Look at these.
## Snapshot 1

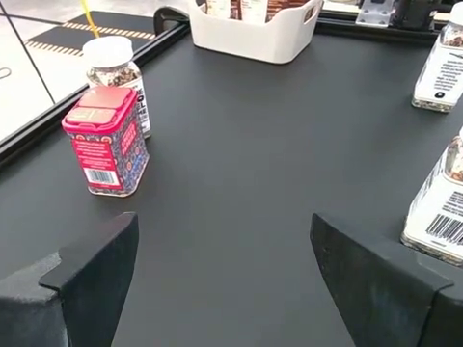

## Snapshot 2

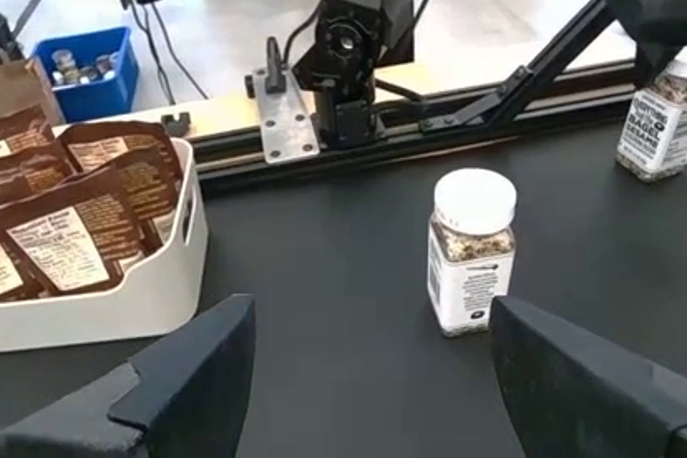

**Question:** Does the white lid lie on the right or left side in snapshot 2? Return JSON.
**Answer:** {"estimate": "right"}

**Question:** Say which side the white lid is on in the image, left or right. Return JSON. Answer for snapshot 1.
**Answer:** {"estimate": "left"}

